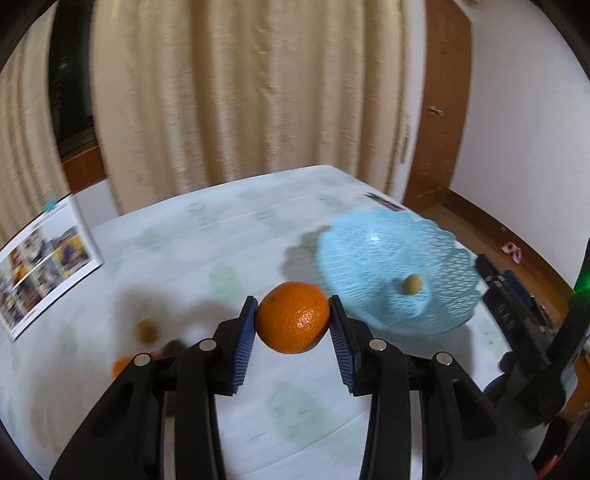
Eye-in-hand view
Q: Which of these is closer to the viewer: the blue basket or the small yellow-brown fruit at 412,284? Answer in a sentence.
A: The small yellow-brown fruit sits closer.
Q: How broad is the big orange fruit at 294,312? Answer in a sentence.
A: It's about 0.035 m across.
